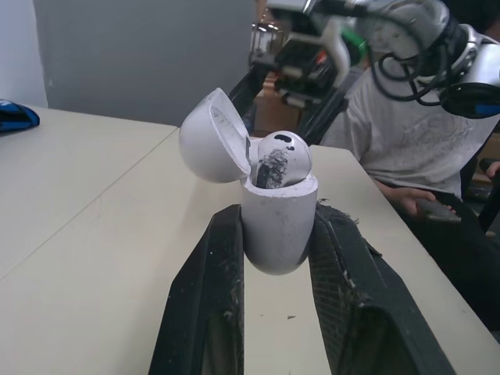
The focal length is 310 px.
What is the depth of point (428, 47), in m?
0.291
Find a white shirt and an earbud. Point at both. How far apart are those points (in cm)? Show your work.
White shirt: pixel (414, 144), depth: about 93.6 cm
Earbud: pixel (285, 160), depth: about 7.8 cm
Difference across the image: about 50.4 cm
Depth difference = 93.6 - 7.8 = 85.8 cm
Straight-line distance = sqrt(difference across the image^2 + depth difference^2) = sqrt(50.4^2 + 85.8^2) = 99.5 cm
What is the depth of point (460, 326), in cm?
25.6
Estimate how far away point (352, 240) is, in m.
0.071
